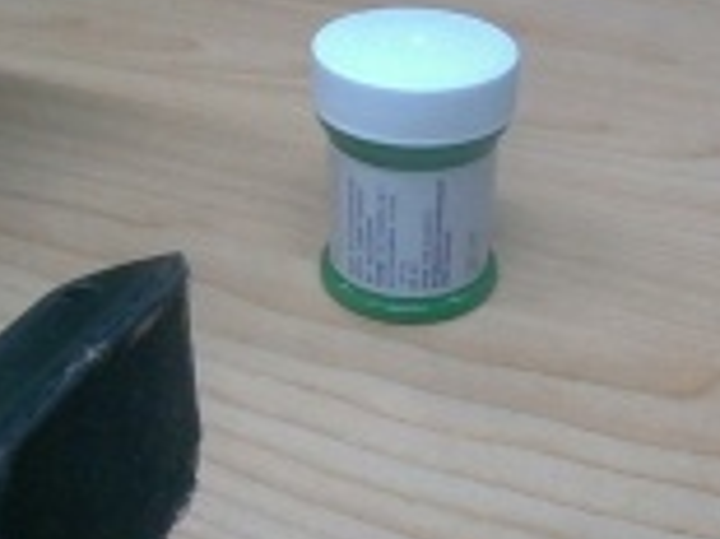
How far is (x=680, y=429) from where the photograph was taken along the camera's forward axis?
0.618 ft

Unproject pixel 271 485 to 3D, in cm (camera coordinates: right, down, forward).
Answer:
(-1.5, 3.8, 17.9)

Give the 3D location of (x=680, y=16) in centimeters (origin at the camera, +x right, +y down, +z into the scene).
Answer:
(12.1, -9.5, 36.7)

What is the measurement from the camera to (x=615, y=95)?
0.31 metres

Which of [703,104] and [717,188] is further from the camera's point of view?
[703,104]

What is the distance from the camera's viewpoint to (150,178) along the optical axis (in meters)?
0.27

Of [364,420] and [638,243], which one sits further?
[638,243]

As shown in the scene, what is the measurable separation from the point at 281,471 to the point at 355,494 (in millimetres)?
14

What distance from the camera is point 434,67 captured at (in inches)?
7.63

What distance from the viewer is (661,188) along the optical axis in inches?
10.34

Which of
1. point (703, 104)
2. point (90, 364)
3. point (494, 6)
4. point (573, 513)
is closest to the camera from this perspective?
point (90, 364)

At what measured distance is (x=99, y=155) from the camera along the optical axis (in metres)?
0.27

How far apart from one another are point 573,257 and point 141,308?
0.16m

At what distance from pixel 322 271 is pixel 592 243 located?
66 mm

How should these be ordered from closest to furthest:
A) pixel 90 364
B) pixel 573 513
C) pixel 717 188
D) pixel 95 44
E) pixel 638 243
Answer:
pixel 90 364
pixel 573 513
pixel 638 243
pixel 717 188
pixel 95 44

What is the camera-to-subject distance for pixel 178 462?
0.09 metres

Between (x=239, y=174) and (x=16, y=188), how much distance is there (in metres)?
0.05

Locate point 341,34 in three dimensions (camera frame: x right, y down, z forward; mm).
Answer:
(-3, -47, 206)

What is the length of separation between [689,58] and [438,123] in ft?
0.59

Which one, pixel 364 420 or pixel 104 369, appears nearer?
pixel 104 369

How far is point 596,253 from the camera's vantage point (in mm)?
238

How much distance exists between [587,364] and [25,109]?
179mm

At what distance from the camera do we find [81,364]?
77 millimetres
